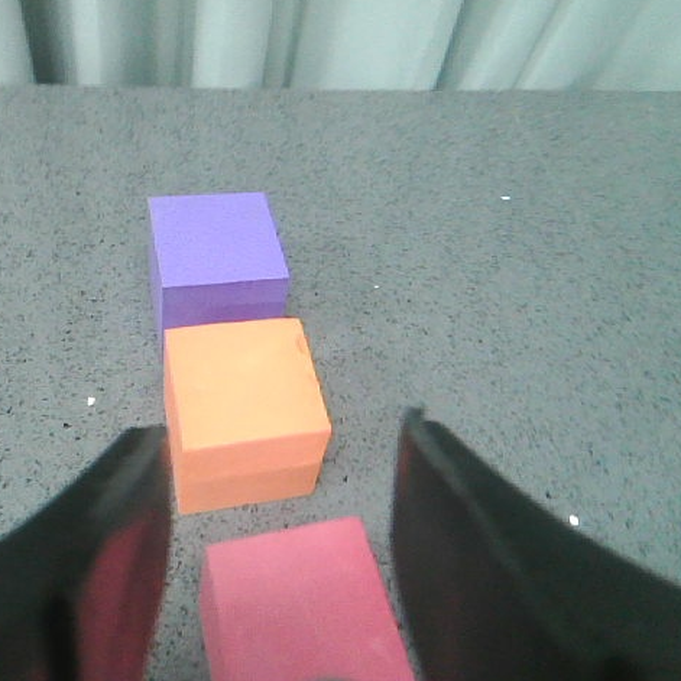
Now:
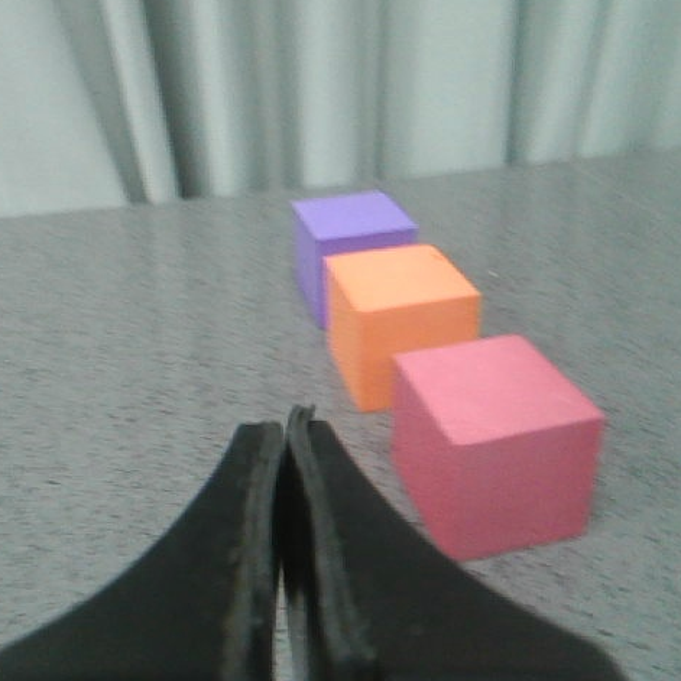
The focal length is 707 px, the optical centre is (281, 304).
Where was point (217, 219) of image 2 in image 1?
[70, 131]
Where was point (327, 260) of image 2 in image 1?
[167, 335]
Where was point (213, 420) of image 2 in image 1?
[2, 510]
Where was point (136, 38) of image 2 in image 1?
out of view
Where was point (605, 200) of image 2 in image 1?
[526, 174]
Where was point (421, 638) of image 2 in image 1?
on the gripper
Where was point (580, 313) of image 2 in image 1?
[454, 370]
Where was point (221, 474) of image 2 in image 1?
on the gripper
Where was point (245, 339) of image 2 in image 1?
[68, 367]
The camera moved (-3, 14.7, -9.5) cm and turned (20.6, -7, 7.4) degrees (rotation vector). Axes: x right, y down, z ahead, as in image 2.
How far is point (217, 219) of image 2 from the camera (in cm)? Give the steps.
In image 1: (70, 131)
Lens distortion: small
With the camera's turn undone = (70, 131) rotated by (-20.6, 7, -7.4) degrees = (161, 412)
Shift in y = 412 - 219 = 193 px
Pixels from centre = 412 - 304 = 108 px
Depth = (focal length * move down - pixels from centre * move ahead) / shift = (707 * 14.7 - 108 * (-9.5)) / 193 = (10392.9 - (-1026)) / 193 = 11418.9 / 193 = 59.2 cm
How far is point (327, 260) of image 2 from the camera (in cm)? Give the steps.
In image 1: (167, 335)
Lens distortion: small
With the camera's turn undone = (167, 335) rotated by (-20.6, 7, -7.4) degrees = (272, 614)
Shift in y = 614 - 260 = 354 px
Pixels from centre = 614 - 304 = 310 px
Depth = (focal length * move down - pixels from centre * move ahead) / shift = (707 * 14.7 - 310 * (-9.5)) / 354 = (10392.9 - (-2945)) / 354 = 13337.9 / 354 = 37.7 cm
